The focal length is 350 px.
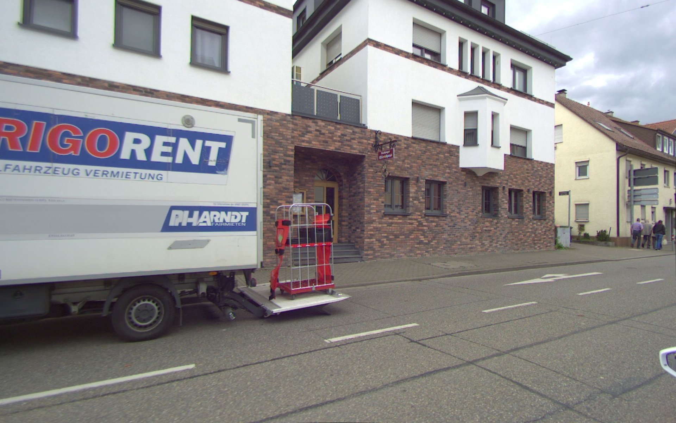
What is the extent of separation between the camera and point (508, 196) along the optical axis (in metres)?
16.1

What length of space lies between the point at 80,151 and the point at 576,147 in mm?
27301

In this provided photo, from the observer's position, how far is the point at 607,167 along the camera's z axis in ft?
71.5

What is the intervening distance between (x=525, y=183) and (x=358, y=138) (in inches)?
383

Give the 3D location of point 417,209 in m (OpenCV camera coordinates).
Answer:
(2.85, -0.15, 12.82)

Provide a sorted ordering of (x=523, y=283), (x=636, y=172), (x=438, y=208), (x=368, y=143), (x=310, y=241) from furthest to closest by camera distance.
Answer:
(x=636, y=172) → (x=438, y=208) → (x=368, y=143) → (x=523, y=283) → (x=310, y=241)

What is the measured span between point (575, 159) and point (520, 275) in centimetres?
1832

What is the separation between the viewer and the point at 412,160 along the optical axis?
12.7 metres

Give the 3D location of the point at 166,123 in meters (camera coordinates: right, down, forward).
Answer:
(-2.23, -1.11, 4.43)

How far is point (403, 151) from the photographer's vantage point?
490 inches

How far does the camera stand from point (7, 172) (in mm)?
3660

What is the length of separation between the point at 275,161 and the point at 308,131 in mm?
1408

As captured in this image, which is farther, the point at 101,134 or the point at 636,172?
the point at 636,172

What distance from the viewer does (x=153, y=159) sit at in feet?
14.2

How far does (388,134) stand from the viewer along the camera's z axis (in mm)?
12152

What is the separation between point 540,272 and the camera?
10.1 meters

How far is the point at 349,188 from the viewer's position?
12252mm

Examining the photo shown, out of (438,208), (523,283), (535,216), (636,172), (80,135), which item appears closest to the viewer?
(80,135)

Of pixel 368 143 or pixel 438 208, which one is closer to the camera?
pixel 368 143

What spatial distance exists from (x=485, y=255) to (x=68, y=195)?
42.2ft

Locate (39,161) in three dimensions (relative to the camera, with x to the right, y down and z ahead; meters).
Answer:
(-3.29, -0.55, 3.79)

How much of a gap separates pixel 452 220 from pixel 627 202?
15812 millimetres
